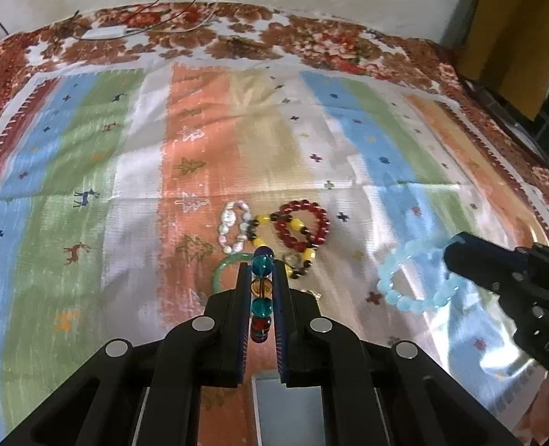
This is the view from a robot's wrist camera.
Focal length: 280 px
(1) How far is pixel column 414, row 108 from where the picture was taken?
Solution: 26.5 inches
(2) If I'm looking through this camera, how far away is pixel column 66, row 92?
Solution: 16.7 inches
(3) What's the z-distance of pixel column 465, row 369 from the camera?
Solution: 9.9 inches
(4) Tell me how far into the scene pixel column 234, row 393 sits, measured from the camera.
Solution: 8.5 inches
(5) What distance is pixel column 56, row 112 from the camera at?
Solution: 15.0 inches
